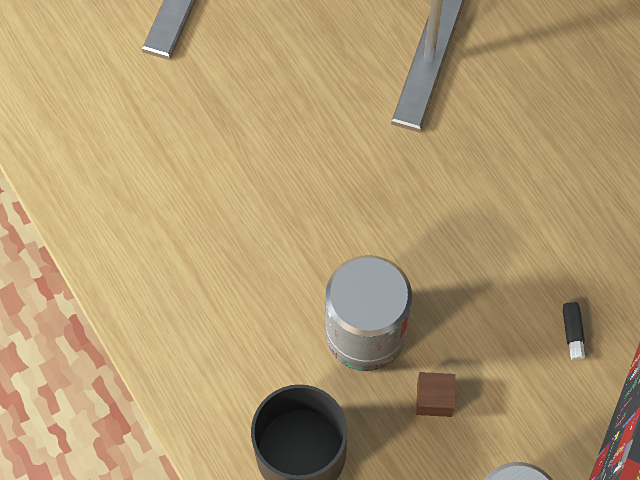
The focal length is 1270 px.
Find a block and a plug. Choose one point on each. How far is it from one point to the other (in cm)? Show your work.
Block: at (435, 394), depth ≈ 112.8 cm
Plug: at (574, 329), depth ≈ 116.8 cm
Gap in the image plane ≈ 14.3 cm
Depth gap = 116.8 − 112.8 = 4.0 cm
Straight-line distance = √(gap in the image plane² + depth gap²) = √(14.3² + 4.0²) = 14.8 cm
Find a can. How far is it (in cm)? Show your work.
Location: (367, 312)
Edges: (326, 313), (409, 313)
Size in pixels = 409 − 326 = 83 px
Physical size ≈ 7.0 cm
Depth = focal length × physical size / size in pixels = 1270 × 7.0 / 83 = 107.1 cm
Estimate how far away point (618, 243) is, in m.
1.22
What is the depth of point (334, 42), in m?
1.30
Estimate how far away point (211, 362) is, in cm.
117.2
